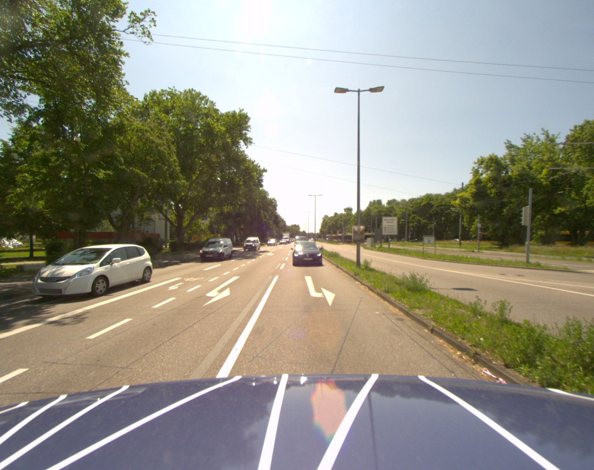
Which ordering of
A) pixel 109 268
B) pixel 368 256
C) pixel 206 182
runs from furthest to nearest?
1. pixel 206 182
2. pixel 368 256
3. pixel 109 268

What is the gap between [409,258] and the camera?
79.1 feet

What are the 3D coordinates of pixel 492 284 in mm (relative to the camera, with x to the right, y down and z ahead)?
(7230, 1864, 10220)

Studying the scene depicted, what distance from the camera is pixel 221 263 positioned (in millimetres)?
18944

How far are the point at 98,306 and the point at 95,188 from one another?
1204 centimetres

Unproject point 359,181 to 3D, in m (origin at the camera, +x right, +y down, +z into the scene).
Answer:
(2.91, -2.52, 12.87)

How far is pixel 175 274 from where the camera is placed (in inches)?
528

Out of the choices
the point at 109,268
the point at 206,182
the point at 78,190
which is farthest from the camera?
the point at 206,182

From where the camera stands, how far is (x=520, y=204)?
112 feet

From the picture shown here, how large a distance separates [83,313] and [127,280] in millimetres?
2715

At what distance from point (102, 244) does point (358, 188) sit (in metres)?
18.2

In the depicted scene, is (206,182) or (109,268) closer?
(109,268)

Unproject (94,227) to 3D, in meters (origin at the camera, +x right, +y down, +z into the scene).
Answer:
(-12.37, -0.44, 15.54)

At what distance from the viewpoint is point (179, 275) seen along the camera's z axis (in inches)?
508

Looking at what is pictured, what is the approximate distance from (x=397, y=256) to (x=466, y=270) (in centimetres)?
1265

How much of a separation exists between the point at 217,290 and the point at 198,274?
5.00 metres

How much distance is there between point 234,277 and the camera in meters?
11.8

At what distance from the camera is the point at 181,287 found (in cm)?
944

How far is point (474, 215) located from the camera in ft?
138

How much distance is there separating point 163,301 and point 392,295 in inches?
250

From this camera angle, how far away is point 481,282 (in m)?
10.6

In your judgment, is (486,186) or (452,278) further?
(486,186)

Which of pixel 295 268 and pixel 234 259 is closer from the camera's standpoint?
pixel 295 268
